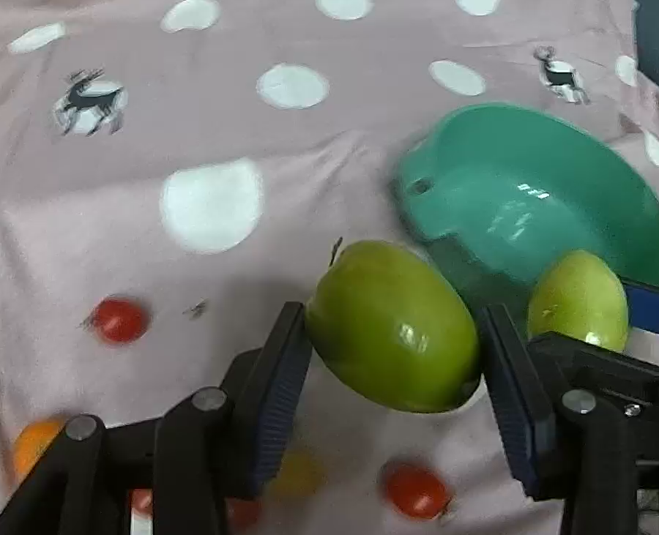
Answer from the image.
The surface at 507,512 appears at a camera distance of 19.4 centimetres.
Looking at the surface at 325,464 and the surface at 567,237, the camera sits closer to the surface at 325,464.
From the camera's viewpoint, the farther of the surface at 490,236 and the surface at 25,275 is the surface at 490,236.
Seen from the camera, the surface at 584,184 lies at a depth of 34.1 centimetres.
Going straight from the surface at 490,236 to the surface at 584,184 covers 10.5 centimetres.
The surface at 25,275 lies at a distance from the surface at 567,237 of about 41.3 centimetres.
Measured from the camera, the surface at 198,21 is 44.9 centimetres away.
